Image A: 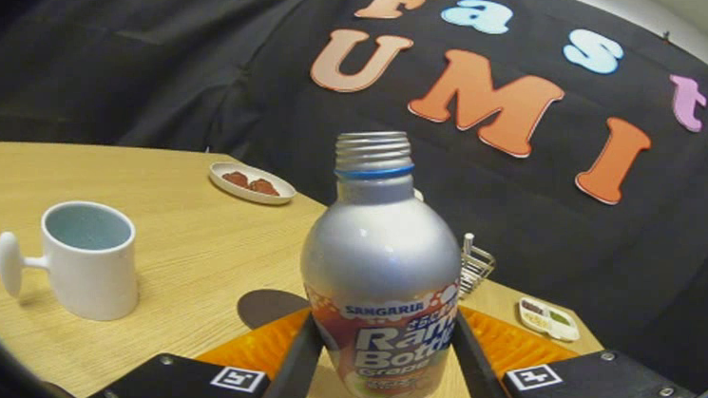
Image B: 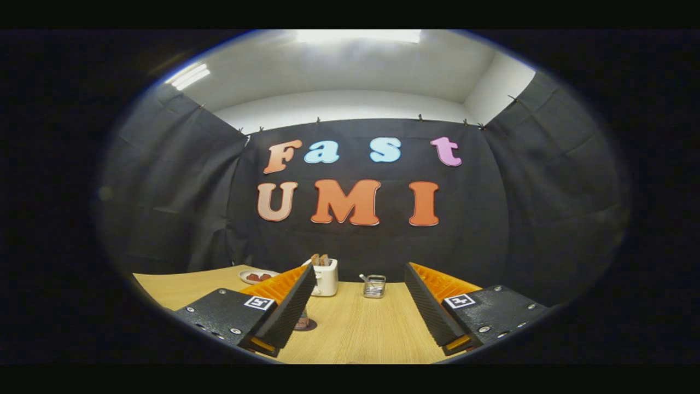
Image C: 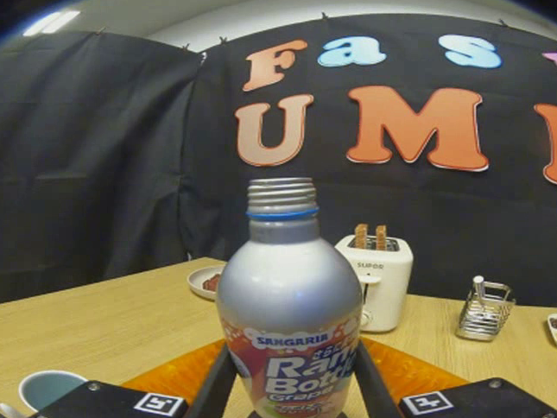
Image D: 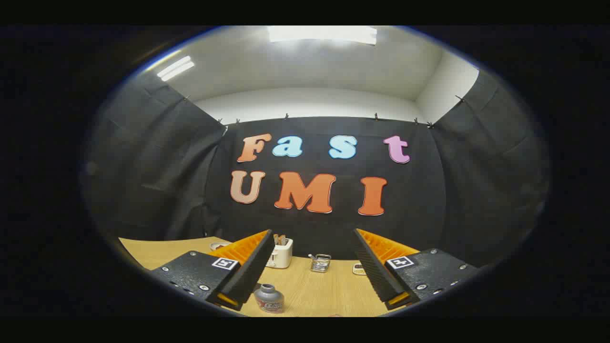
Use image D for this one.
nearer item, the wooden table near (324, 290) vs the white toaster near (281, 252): The wooden table
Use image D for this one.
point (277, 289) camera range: 45.1 centimeters
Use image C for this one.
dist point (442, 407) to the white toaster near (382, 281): 38.3 centimeters
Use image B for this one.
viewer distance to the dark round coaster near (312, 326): 39.9 centimeters
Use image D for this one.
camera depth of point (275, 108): 164.3 centimeters
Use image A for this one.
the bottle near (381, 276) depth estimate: 9.8 centimeters
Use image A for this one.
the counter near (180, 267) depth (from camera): 33.0 centimeters
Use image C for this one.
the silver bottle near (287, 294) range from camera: 9.5 centimeters
